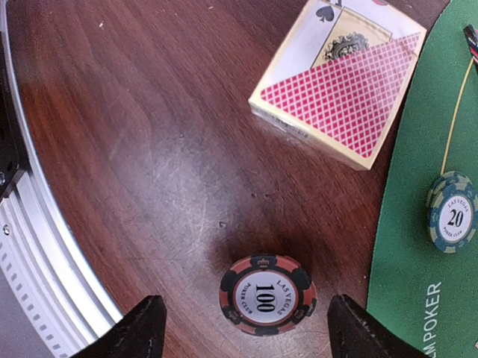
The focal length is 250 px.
The in-plane displacement between the gripper axis and the green striped poker chip at (453, 201) amounts to 114 millimetres right and 33 millimetres up.
The approach depth from the fingertips to the green striped poker chip at (453, 201) is about 29 millimetres.
